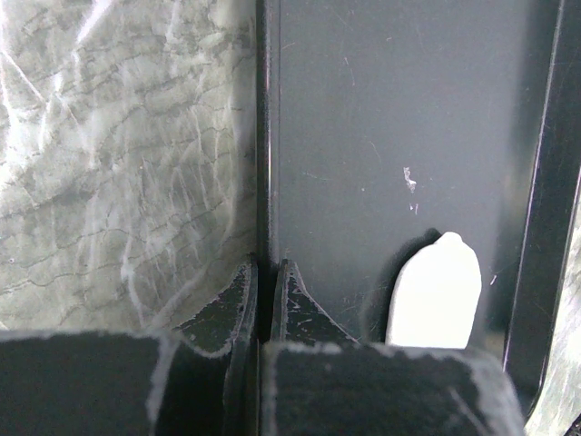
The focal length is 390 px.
(1) The point at (528, 133) farther than the point at (359, 24) by? No need to be exact. Tell me briefly.
Solution: Around 9 centimeters deeper.
(2) When you look at this picture and think about how far things are from the camera, which would you say is nearer, the point at (449, 58) or the point at (329, 42)? Tell me briefly.
Solution: It's the point at (329, 42).
(3) The point at (40, 264) or the point at (557, 212), which one's closer? Tell me briefly.
Solution: The point at (40, 264) is nearer.
(4) Please give distance of the point at (528, 133) from the point at (449, 58). No need to be exact. Tell me briefly.
Solution: approx 10 centimeters
(5) Camera-to-point at (89, 142) range? No need to be exact. Tell me briefly.
Solution: Around 12 centimeters.
(6) Determine the distance from the point at (359, 24) to the point at (557, 212). No need to be exact. Tell me briefly.
Solution: 19 centimeters or so.
